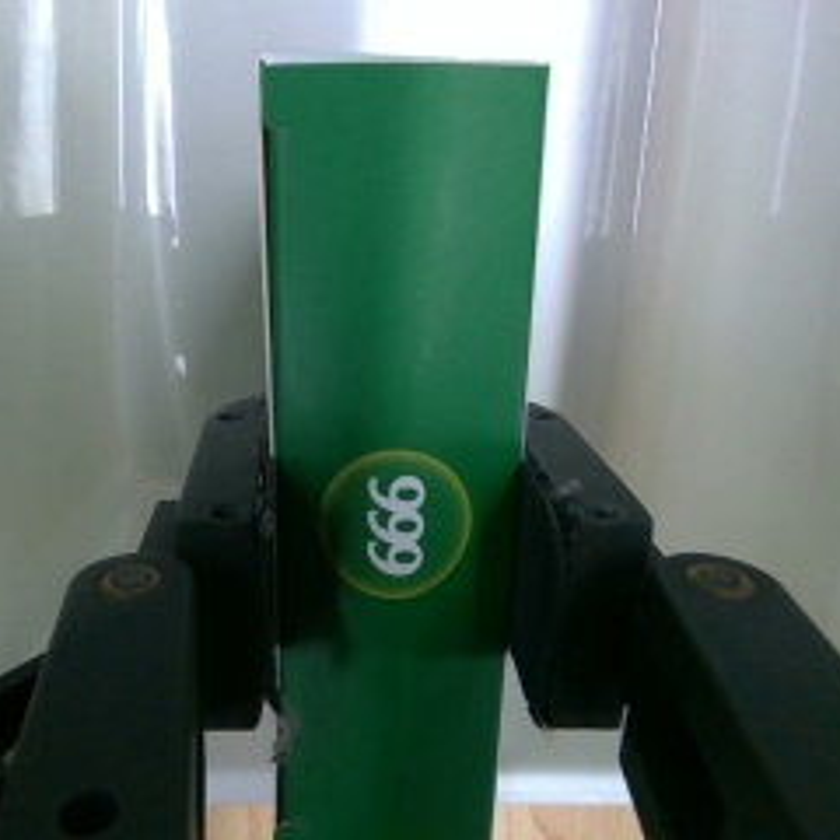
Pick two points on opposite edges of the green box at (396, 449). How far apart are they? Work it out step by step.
Physical size ≈ 2.8 cm
Edge pixels: (274, 449), (519, 449)
Apparent size = 519 − 274 = 245 px
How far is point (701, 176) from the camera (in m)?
0.22
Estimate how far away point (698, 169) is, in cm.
22.0
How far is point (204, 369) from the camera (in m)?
0.23
